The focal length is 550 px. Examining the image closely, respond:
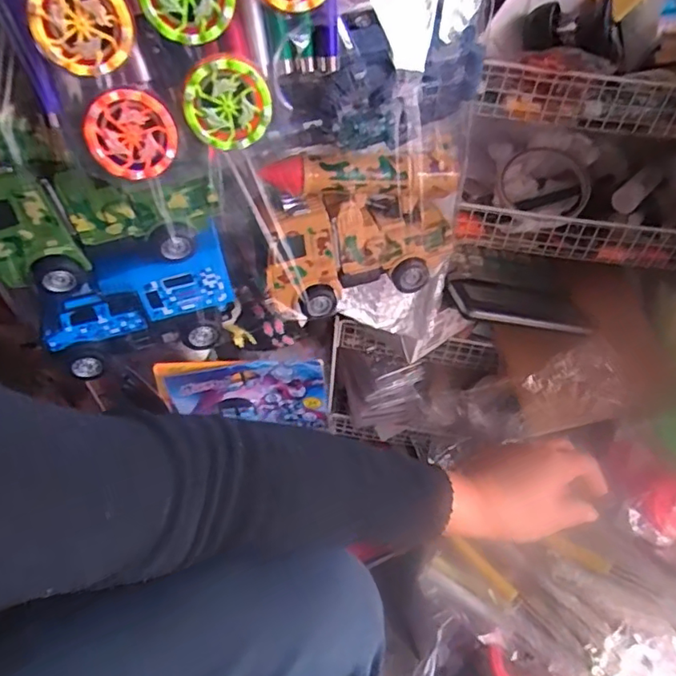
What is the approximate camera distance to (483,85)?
440 mm

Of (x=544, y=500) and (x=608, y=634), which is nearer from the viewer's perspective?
(x=544, y=500)

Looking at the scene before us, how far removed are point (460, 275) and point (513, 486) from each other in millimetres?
204

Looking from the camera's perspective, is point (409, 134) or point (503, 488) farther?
point (503, 488)

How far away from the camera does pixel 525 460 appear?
1.455 ft

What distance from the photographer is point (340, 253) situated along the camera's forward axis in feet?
1.341

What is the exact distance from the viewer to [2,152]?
11.28 inches

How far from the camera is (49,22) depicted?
24.4 centimetres

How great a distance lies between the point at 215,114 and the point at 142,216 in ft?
0.325

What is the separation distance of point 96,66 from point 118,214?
99mm

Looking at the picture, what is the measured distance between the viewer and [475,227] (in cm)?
52.1

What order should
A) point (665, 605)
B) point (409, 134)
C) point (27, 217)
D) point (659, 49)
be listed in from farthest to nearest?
point (665, 605)
point (659, 49)
point (409, 134)
point (27, 217)

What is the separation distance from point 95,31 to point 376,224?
21.9 cm

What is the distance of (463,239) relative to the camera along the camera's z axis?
53.2 cm

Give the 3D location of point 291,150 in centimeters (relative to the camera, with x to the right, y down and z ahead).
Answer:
(-3.2, -12.9, 38.0)

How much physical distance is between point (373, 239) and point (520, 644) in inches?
15.16

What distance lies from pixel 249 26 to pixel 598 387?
414 millimetres

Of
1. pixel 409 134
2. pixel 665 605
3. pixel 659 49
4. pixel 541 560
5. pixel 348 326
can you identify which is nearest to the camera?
pixel 409 134

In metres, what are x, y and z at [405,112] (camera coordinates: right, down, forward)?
(0.041, -0.138, 0.339)

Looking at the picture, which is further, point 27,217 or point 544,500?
point 544,500

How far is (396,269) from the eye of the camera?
1.403 feet

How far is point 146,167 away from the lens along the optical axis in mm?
283

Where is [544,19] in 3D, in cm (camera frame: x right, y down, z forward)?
(15.0, -23.1, 40.2)
